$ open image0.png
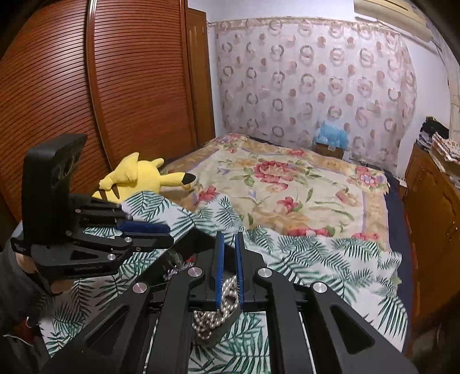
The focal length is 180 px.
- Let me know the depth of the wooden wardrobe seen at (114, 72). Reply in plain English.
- It's about 0.634m away.
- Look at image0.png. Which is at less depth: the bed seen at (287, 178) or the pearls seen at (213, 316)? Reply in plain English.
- The pearls, by the look of it.
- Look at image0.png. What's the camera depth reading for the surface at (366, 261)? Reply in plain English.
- Estimated at 0.398m.
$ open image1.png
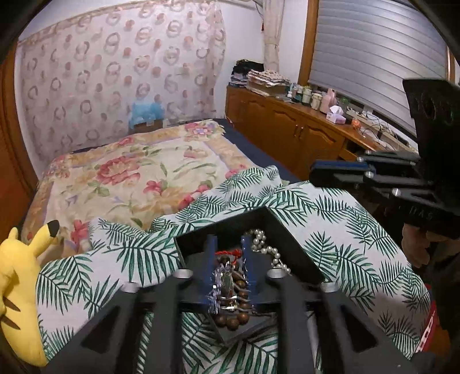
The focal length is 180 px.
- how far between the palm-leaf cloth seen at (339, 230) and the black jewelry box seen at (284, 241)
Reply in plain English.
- They're about 0.158m apart.
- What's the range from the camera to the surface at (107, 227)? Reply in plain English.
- Close to 0.481m.
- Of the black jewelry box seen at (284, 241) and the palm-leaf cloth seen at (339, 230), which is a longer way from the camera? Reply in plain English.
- The palm-leaf cloth.
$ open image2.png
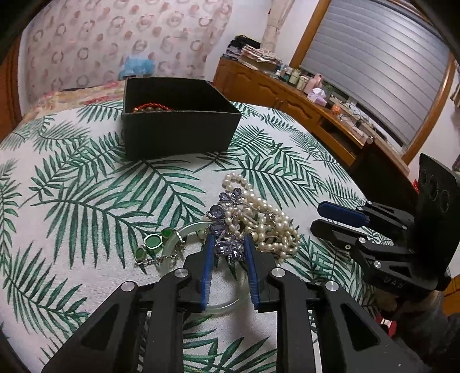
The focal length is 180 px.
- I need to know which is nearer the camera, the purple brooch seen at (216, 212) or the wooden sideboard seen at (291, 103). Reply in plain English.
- The purple brooch, by the look of it.
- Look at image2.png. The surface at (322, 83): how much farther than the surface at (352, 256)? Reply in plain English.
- By about 1.059m.
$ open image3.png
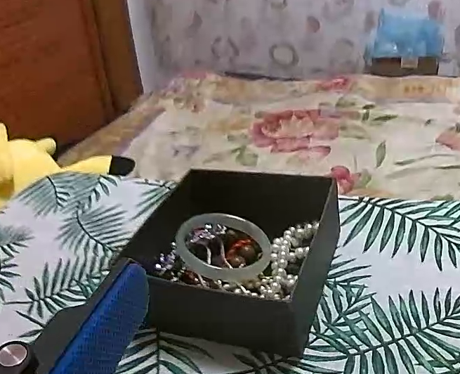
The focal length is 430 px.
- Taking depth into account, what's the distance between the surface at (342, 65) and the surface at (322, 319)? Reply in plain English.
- Looks like 2.014m.
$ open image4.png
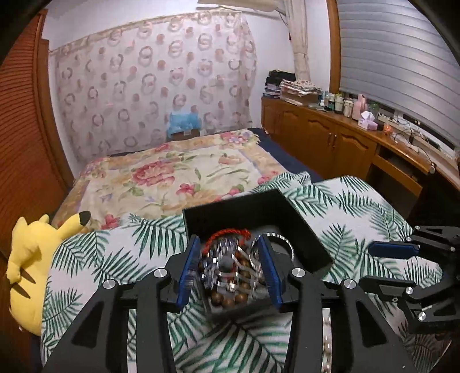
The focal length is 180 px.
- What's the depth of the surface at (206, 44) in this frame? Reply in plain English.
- Approximately 1.379m.
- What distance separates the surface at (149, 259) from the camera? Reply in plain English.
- 0.212m, roughly.
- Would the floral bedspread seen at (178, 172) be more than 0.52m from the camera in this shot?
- Yes
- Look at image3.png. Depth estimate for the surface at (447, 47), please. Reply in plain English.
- Estimated at 1.832m.
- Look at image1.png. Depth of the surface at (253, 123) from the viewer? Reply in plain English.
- Estimated at 1.758m.
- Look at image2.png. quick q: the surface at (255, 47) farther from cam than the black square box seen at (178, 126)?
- Yes
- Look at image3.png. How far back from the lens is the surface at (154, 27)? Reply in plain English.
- Somewhere near 2.373m.
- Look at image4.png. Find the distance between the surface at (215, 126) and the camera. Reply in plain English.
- The depth is 1.983m.
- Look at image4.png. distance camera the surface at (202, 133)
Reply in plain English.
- Somewhere near 1.972m.
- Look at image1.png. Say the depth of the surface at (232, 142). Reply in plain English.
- It's 1.154m away.
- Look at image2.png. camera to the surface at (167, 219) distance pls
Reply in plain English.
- That's 0.141m.
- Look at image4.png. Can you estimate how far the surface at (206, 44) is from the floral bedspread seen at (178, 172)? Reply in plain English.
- It comes to 1.570m.
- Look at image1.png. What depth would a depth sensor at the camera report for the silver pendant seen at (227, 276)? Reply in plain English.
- It's roughly 0.179m from the lens.
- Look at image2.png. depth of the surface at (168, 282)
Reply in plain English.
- The surface at (168, 282) sits about 0.072m away.
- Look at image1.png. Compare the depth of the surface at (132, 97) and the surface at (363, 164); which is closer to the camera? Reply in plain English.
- The closer one is the surface at (363, 164).
